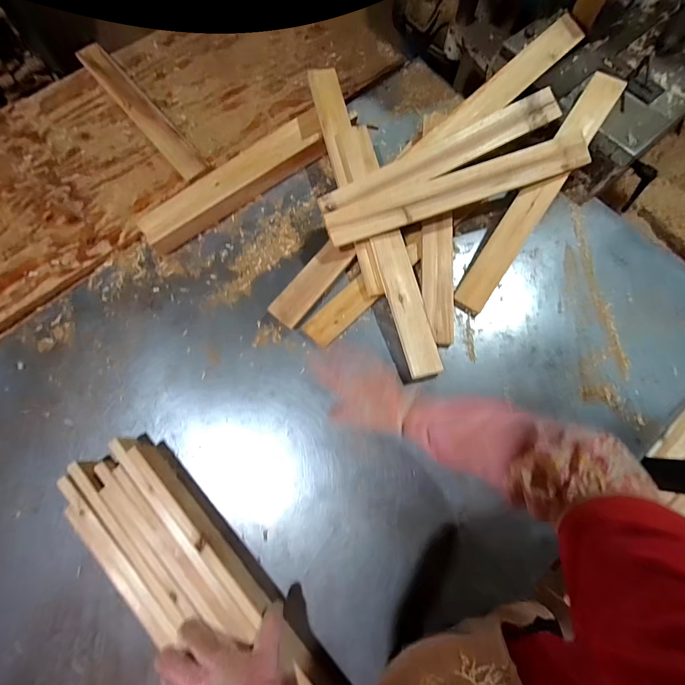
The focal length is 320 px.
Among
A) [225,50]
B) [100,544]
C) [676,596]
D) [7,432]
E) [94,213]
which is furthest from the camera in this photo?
[225,50]

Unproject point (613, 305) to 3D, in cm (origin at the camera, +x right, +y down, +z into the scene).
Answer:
(51.9, -7.1, 62.0)

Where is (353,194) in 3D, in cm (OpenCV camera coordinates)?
(2.0, -26.8, 58.6)

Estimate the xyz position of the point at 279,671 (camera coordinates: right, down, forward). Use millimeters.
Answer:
(-79, 412, 404)

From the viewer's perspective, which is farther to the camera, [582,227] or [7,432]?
[582,227]

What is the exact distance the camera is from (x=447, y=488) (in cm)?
53.8

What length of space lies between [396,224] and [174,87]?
0.604 m

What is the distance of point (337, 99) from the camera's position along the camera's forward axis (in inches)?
25.41

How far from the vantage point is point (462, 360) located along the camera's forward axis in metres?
0.598

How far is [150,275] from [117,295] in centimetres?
6.9

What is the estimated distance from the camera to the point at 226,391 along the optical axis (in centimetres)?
58.4

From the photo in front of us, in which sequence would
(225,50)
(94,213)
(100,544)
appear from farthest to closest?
(225,50) > (94,213) > (100,544)

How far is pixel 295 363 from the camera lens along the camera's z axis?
1.968 feet

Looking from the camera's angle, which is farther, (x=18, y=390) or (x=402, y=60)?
(x=402, y=60)

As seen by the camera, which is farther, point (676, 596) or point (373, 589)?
point (373, 589)

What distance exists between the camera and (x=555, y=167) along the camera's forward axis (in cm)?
58.9

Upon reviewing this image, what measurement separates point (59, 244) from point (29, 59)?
3.582ft

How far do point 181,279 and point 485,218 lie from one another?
62.7 centimetres

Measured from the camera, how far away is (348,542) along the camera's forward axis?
1.698 feet

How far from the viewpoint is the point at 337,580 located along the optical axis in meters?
0.503

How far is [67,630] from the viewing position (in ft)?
1.604

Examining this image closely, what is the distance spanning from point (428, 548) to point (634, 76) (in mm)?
936

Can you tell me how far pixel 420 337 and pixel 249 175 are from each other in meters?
0.480
